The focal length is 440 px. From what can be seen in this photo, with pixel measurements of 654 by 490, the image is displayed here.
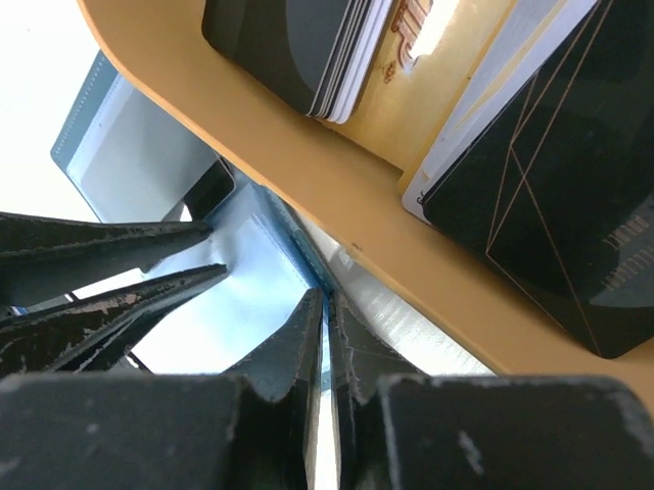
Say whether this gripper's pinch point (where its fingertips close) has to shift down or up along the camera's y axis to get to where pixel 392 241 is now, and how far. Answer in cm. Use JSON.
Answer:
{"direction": "up", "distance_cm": 1.8}

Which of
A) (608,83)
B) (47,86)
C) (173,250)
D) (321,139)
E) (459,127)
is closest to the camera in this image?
(608,83)

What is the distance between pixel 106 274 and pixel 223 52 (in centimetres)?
9.2

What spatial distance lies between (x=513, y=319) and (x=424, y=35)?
6.8cm

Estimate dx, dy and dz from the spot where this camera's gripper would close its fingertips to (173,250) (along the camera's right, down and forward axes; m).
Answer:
(-0.060, -0.015, 0.025)

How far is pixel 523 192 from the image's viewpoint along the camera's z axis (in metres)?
0.090

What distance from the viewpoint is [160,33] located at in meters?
0.125

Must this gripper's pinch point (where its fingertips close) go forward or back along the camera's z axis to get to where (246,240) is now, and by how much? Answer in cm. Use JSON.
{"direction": "forward", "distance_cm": 2.2}

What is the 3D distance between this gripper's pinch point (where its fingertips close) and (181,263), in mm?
82

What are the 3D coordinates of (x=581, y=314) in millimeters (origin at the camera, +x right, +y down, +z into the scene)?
(55, 15, 95)

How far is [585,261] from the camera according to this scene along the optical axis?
90 millimetres

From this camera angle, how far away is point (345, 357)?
8.7 centimetres

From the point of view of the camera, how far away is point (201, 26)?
5.36 inches

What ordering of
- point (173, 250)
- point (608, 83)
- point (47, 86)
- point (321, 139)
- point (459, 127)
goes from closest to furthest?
point (608, 83), point (459, 127), point (321, 139), point (173, 250), point (47, 86)

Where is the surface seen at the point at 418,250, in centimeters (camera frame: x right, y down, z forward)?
(2.2, 0.1, 10.4)

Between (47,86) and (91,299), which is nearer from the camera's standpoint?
(91,299)

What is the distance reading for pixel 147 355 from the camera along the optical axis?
0.827ft

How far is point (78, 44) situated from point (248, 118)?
0.120 m

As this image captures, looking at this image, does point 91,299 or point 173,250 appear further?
point 173,250

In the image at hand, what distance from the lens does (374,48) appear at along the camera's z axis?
10.4 cm

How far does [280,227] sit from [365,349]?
3.01 inches

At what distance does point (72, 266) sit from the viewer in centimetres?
14.5

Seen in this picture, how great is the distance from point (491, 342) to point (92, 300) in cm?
11.3

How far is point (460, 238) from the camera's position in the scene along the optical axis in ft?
0.325

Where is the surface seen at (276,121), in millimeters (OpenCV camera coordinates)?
(-14, -34, 122)

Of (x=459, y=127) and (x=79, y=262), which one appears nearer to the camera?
(x=459, y=127)
